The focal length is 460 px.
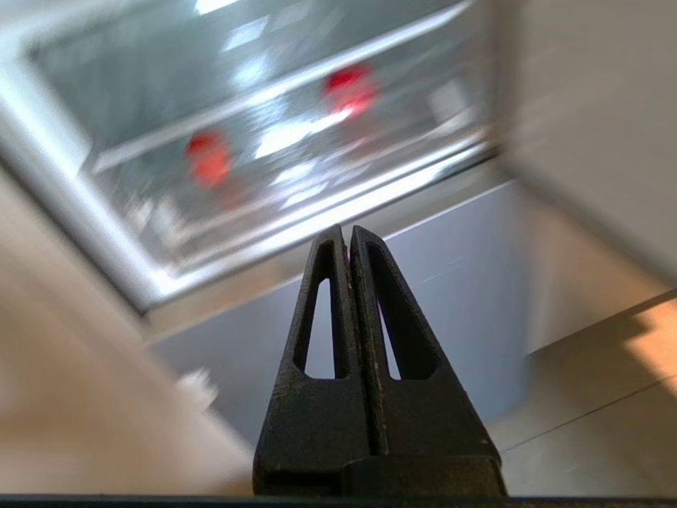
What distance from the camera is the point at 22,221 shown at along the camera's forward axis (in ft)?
1.711

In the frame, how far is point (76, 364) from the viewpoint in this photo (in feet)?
2.290

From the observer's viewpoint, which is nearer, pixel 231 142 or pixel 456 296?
pixel 231 142

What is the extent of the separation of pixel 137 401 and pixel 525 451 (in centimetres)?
92.0

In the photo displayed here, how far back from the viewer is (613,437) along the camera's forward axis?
112.9 centimetres

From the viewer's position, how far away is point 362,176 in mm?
647

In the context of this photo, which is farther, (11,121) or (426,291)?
(426,291)

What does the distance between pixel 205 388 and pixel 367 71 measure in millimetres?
515

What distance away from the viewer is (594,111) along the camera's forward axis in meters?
0.443

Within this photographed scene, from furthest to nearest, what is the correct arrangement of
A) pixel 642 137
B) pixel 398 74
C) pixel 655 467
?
pixel 655 467
pixel 398 74
pixel 642 137

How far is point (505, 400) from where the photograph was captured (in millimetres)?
1086

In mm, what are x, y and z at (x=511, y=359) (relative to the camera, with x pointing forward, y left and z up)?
(968, -355, -217)

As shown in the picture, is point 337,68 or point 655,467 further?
point 655,467

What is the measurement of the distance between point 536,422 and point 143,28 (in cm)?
121.0

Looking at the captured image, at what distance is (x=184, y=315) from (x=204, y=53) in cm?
34.3

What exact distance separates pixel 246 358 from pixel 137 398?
0.266 metres

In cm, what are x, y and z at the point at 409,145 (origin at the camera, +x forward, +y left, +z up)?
(64.7, -9.7, 15.2)

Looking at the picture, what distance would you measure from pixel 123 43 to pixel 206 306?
1.117 feet

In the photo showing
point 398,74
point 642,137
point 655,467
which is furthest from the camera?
point 655,467

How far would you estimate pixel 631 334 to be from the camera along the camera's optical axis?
128.6 cm

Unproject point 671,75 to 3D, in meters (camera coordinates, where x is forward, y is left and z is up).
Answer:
(0.359, -0.250, 0.135)

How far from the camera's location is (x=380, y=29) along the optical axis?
20.29 inches

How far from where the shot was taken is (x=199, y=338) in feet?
2.058
